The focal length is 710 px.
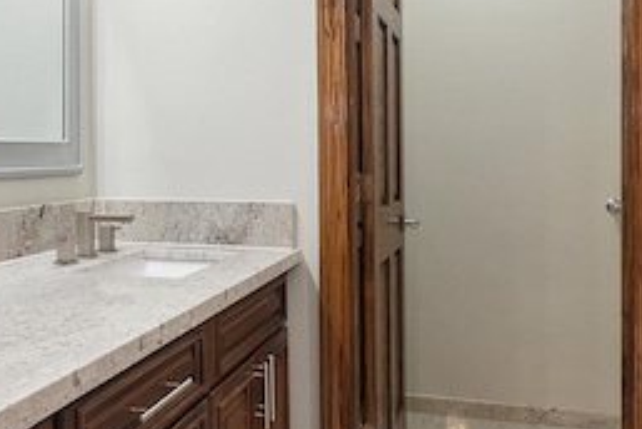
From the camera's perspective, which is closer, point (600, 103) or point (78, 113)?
point (78, 113)

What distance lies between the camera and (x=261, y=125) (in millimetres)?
2033

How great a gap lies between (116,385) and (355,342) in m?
1.08

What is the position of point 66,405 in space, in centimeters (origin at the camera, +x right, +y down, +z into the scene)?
(-34, 25, 95)

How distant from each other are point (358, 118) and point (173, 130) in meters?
0.56

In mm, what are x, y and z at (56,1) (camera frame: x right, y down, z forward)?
(-770, -621, 1968)

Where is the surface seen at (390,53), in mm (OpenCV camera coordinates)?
(243, -580, 2499)

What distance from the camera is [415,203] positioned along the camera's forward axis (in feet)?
10.6

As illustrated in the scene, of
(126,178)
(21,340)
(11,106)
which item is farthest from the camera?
(126,178)

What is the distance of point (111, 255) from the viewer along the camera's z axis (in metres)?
1.95

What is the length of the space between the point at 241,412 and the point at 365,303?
24.3 inches

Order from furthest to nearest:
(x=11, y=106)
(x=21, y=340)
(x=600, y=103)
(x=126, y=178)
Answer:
(x=600, y=103) → (x=126, y=178) → (x=11, y=106) → (x=21, y=340)

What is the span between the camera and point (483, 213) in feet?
10.3

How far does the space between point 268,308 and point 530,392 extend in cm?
174

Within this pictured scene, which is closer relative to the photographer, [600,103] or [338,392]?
[338,392]

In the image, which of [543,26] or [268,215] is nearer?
[268,215]

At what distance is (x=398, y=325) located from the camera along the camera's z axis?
2700 mm

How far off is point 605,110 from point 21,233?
2.32 m

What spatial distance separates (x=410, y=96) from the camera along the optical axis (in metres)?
3.18

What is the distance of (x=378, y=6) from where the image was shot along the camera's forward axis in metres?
2.22

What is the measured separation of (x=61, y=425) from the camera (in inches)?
38.2

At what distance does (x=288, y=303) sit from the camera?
6.76ft

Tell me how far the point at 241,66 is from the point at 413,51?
132 centimetres
